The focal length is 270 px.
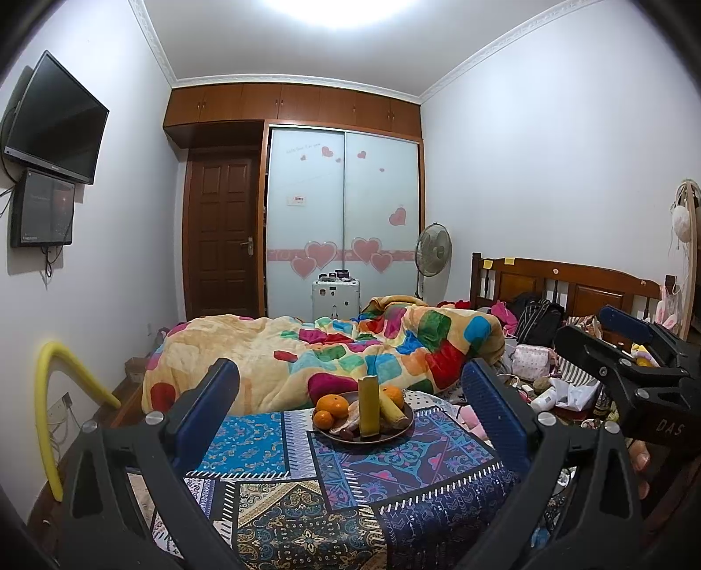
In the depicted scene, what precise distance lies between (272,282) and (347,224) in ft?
2.74

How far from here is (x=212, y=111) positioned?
1850 mm

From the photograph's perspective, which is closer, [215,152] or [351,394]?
[351,394]

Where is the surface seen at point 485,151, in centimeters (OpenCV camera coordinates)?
(99.8, -98.6, 164.7)

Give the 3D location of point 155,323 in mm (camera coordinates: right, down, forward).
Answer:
(-1740, 349, 1945)

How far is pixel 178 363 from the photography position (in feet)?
2.37

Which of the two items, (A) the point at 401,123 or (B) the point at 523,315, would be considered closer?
(B) the point at 523,315

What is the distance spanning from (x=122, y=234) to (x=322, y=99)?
81.43 inches

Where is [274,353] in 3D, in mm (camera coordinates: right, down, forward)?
(-252, 228, 857)

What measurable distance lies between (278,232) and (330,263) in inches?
20.80

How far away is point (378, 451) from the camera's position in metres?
0.39

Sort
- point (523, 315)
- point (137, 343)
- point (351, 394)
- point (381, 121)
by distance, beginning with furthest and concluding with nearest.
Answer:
point (381, 121) → point (137, 343) → point (523, 315) → point (351, 394)

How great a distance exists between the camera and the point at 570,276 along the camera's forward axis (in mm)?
1090

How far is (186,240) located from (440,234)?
8.329ft

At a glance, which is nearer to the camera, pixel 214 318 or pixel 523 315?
pixel 214 318

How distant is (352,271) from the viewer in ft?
7.99

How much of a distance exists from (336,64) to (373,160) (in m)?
1.02

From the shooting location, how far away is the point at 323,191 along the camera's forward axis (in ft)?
7.54

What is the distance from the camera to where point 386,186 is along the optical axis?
7.983 ft

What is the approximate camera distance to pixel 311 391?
2.256 ft

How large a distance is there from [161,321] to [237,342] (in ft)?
5.86

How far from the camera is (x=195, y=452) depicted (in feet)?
0.20

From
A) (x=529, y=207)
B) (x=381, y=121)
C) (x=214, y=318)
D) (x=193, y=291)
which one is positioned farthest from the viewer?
(x=193, y=291)
